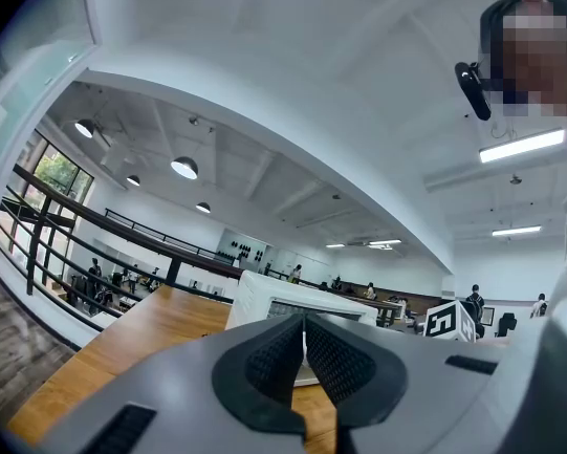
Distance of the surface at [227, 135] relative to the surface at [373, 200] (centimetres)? 330.5 cm
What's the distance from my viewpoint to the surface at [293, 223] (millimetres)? 5754 mm
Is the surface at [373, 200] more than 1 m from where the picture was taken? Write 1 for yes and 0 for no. 1
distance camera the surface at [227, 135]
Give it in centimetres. 328.1 cm
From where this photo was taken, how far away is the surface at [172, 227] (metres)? 4.838 m
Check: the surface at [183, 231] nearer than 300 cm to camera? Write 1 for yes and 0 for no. 0
